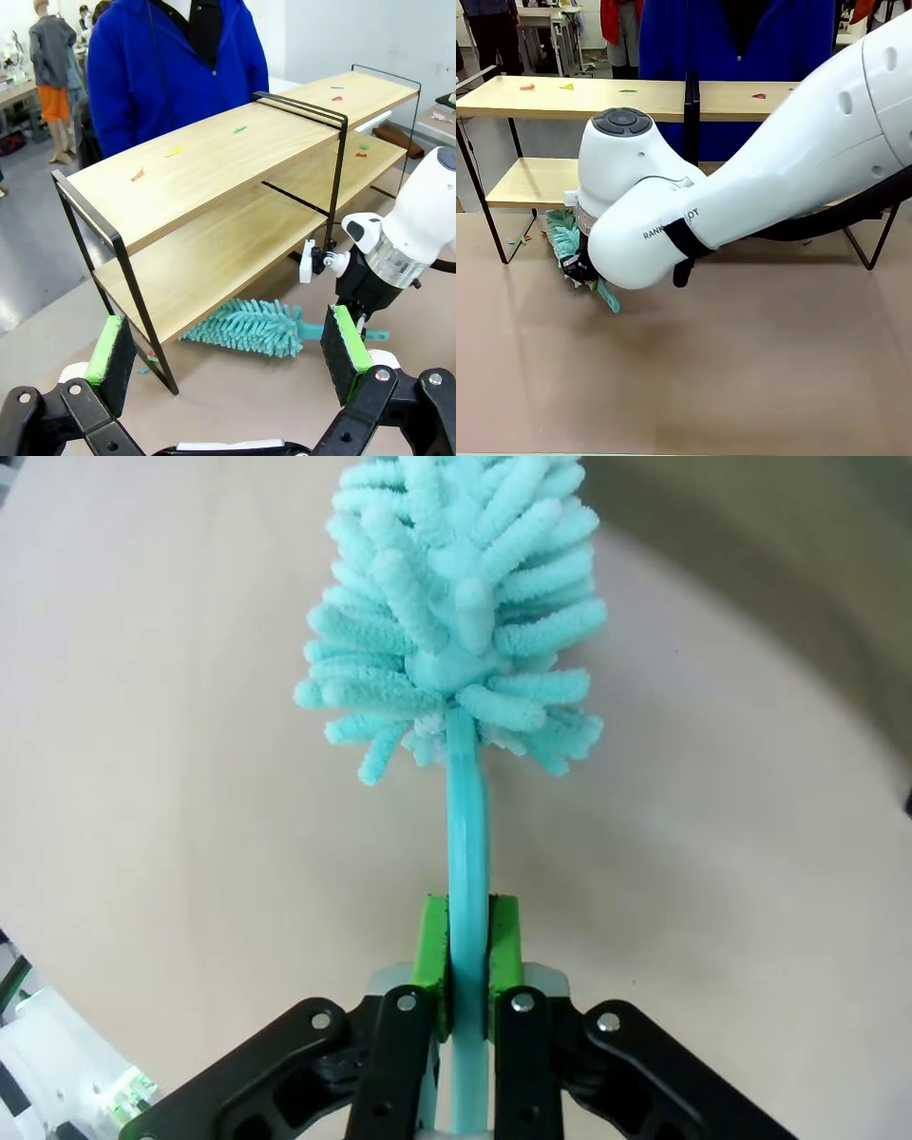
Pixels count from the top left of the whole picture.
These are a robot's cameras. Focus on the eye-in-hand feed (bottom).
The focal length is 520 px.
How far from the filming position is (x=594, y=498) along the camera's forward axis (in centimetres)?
18.4

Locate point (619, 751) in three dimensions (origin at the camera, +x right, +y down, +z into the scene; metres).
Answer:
(0.066, -0.023, 0.200)

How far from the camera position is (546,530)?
0.305ft

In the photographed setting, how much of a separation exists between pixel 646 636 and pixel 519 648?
0.372ft

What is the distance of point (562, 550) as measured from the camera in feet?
0.328

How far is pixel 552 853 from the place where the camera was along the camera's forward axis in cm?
21.1

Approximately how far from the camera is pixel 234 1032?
0.838 feet

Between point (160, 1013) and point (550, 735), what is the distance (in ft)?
0.959

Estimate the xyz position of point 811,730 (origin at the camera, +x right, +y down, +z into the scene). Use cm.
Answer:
(15.4, -3.4, 18.4)

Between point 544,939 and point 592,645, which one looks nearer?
point 592,645

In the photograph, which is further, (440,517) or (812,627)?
(812,627)

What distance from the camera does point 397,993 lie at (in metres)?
0.100

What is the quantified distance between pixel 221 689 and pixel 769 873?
266mm

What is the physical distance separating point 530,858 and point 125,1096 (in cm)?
51.1

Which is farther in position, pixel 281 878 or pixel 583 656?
pixel 281 878

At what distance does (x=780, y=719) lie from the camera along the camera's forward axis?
186 mm

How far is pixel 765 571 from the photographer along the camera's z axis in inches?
6.92
